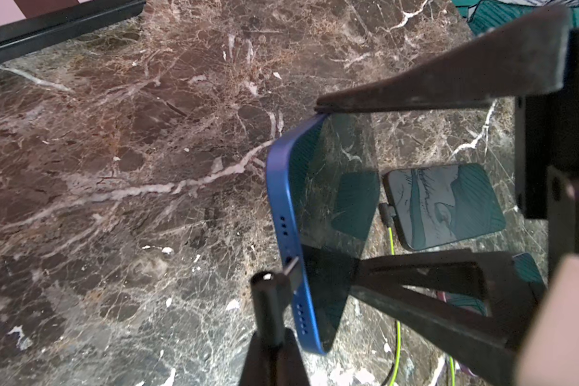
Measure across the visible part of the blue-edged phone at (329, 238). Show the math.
True size ≈ 7.1 cm
Opposite edges: (314, 116), (340, 318)
Apparent size = √((340 − 314)² + (318 − 116)²) = 204 px
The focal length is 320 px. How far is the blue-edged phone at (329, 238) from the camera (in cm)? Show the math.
Depth = focal length × true size ÷ apparent size = 320 × 7.1 ÷ 204 = 11.1 cm
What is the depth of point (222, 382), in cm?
19.5
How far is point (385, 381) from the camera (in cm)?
23.9
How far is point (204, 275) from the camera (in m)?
0.211
